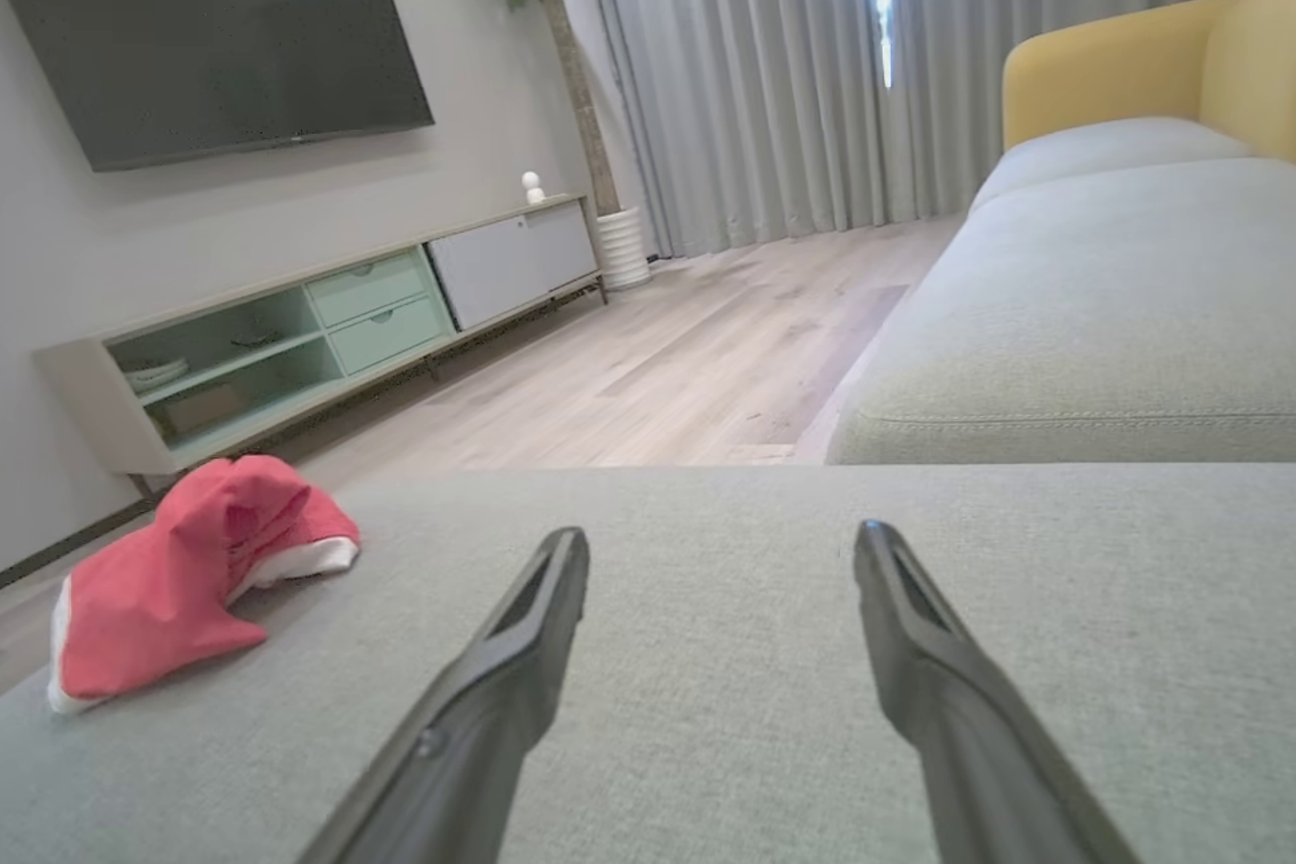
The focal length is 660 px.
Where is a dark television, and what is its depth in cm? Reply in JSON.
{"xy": [209, 54], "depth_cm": 181.9}
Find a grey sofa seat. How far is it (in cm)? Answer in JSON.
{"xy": [1267, 629], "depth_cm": 20.8}
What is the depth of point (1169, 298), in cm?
53.7
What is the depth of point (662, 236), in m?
3.93
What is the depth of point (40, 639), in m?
1.29
